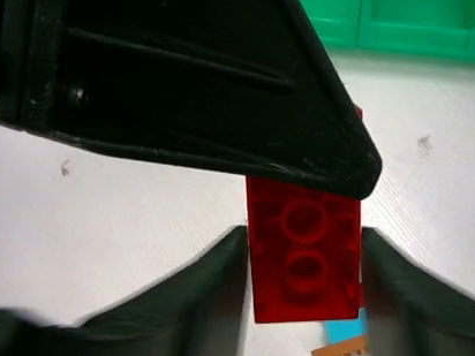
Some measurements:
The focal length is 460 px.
| camera range to the brown lego (inches) | 14 |
| lateral correction for the brown lego | right |
